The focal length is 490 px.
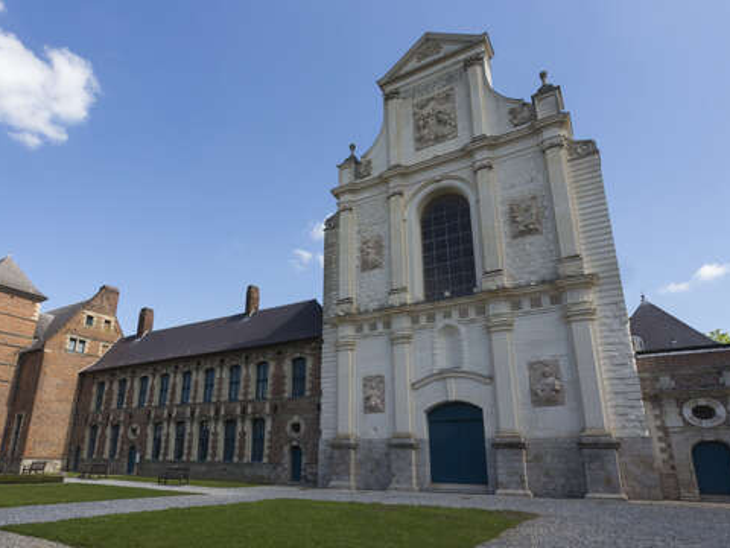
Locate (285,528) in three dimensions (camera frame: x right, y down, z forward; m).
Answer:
(-1.32, 4.20, 8.05)

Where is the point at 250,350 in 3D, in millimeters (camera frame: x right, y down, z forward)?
(-5868, 3905, 24790)

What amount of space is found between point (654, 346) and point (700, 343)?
1415 mm

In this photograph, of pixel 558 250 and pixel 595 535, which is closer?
pixel 595 535

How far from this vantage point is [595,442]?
14521 mm

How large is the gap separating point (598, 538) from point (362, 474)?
37.3ft

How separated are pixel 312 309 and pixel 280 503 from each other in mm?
13821

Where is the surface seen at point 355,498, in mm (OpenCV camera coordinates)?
(-300, 6499, 14284)

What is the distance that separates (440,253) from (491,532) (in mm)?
12763

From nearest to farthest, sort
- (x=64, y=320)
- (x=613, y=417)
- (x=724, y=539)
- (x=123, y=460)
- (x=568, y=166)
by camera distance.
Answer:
(x=724, y=539)
(x=613, y=417)
(x=568, y=166)
(x=123, y=460)
(x=64, y=320)

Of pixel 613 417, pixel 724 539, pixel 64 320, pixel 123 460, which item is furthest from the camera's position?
pixel 64 320

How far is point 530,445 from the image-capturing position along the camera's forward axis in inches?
617

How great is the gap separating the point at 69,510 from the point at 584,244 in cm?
1629

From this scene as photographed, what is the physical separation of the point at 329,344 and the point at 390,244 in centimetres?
491

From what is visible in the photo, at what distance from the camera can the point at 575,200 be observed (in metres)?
17.3

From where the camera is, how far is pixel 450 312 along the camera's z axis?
1817cm

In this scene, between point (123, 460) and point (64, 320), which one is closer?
point (123, 460)

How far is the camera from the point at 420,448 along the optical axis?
17540mm

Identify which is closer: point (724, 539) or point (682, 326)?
point (724, 539)

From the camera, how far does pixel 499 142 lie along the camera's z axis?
62.8ft

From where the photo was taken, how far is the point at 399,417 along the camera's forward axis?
1801 cm

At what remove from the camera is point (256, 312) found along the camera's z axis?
29.3 m

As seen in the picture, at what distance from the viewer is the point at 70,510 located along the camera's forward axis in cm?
1018
